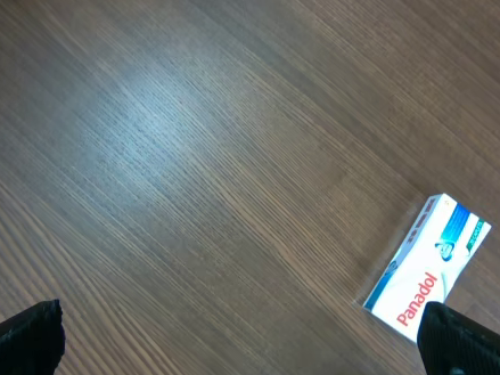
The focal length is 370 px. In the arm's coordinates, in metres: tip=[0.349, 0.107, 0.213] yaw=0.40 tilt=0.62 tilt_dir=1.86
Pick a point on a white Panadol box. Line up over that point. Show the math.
White Panadol box: at (445, 235)
Going straight down, the gripper lands at: (220, 269)
Error right in the picture ≈ 0.187 m
Error up in the picture ≈ 0.032 m
Picture right, in the arm's axes = (cos(yaw), sin(yaw)) = (cos(0.40), sin(0.40)) = (0.921, 0.389)
Picture up, in the arm's axes = (-sin(yaw), cos(yaw)) = (-0.389, 0.921)
Move = error right × picture right + error up × picture up = 0.187 × (0.921, 0.389) + 0.032 × (-0.389, 0.921) = (0.160, 0.102) m
New position = tip + move = (0.349, 0.107) + (0.160, 0.102) = (0.509, 0.209) m
Distance to move = √(0.160² + 0.102²) = 0.190 m
Already lined up (within 0.02 m)? 0.190 ≥ 0.02, so no
